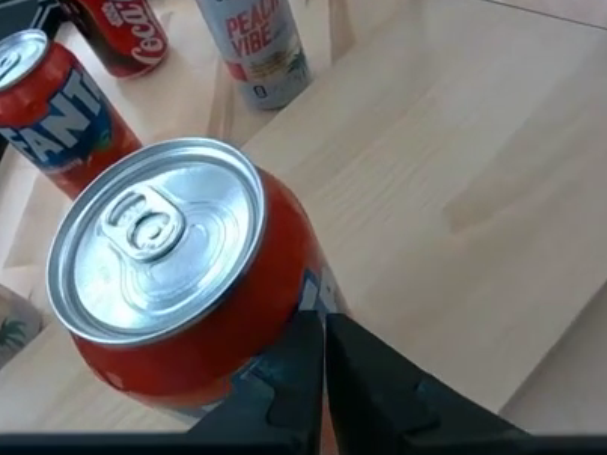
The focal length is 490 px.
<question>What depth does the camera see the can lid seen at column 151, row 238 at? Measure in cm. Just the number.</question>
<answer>11.3</answer>
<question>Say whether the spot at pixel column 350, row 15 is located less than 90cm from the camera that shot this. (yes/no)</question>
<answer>Yes.</answer>
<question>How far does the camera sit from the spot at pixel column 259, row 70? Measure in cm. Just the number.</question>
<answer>34.3</answer>
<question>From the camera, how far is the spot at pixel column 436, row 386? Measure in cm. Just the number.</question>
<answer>7.1</answer>
